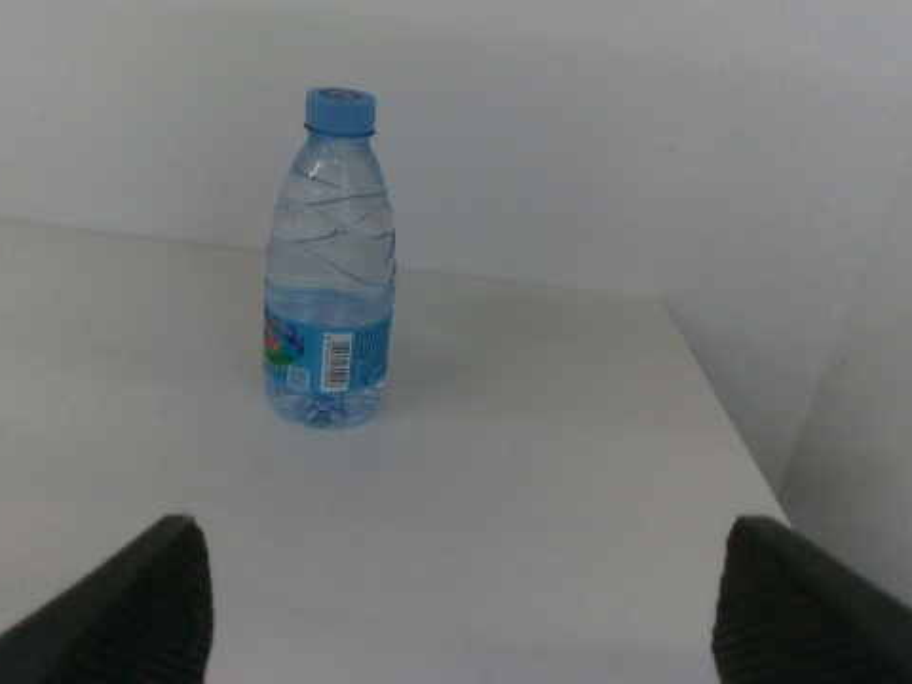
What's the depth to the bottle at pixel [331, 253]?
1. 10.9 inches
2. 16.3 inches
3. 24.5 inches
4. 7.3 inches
2

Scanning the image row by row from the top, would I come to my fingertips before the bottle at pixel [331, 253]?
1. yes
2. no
2

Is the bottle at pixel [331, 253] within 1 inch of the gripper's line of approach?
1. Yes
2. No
2

